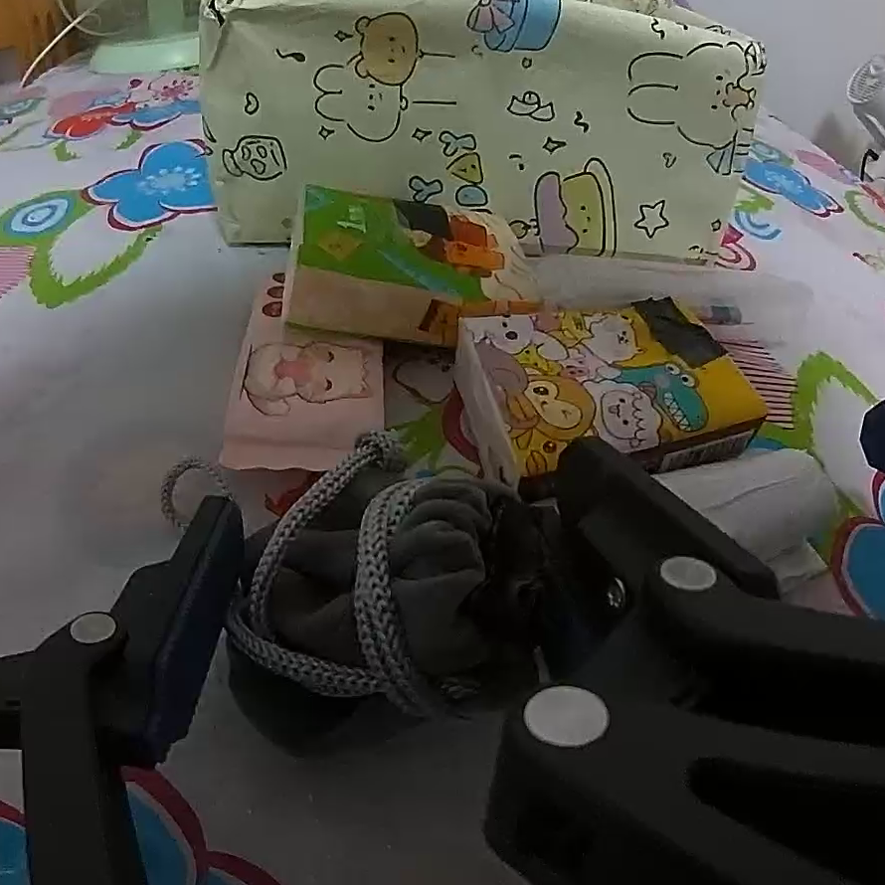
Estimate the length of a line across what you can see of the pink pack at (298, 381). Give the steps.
Physical size ~ 4.1 cm
Opposite edges: (237, 369), (384, 398)
Apparent size = sqrt((384 - 237)**2 + (398 - 369)**2) = 150 px
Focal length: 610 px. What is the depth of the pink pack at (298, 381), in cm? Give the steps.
Depth = focal length * physical size / apparent size = 610 * 4.1 / 150 = 16.7 cm
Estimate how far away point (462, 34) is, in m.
0.169
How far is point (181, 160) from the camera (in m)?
0.301
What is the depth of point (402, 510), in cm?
8.9
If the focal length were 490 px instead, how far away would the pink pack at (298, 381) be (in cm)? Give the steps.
Depth = focal length * physical size / apparent size = 490 * 4.1 / 150 = 13.4 cm
